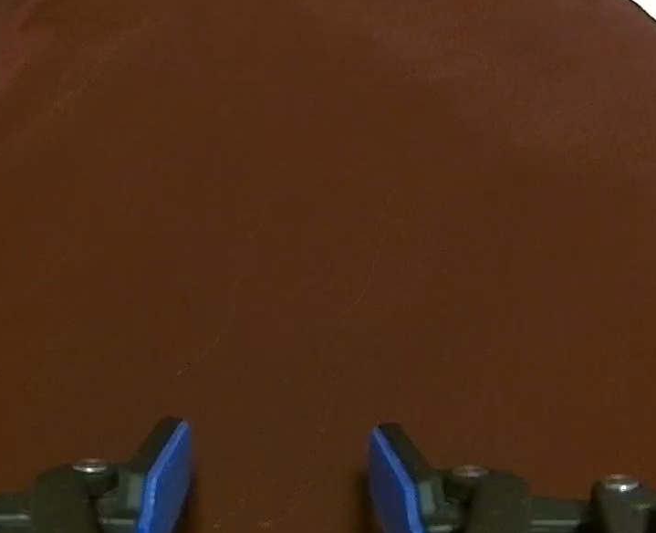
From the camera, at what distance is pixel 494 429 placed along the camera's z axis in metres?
0.189

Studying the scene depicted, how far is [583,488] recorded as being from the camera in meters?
0.182

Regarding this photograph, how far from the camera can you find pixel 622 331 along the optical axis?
0.201m

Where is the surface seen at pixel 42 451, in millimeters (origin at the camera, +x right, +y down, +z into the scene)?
(-79, 52, 175)

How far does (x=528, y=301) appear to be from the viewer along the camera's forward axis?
20.4 cm

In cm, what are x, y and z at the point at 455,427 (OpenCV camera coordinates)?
(3.6, 4.5, 18.8)

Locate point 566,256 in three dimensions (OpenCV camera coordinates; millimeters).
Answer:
(76, -4, 209)

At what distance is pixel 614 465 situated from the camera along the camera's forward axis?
7.29 inches

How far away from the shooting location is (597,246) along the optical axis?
0.696 ft

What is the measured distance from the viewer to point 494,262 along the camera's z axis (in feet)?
0.680

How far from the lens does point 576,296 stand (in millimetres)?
205

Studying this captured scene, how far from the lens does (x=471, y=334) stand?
0.199 meters
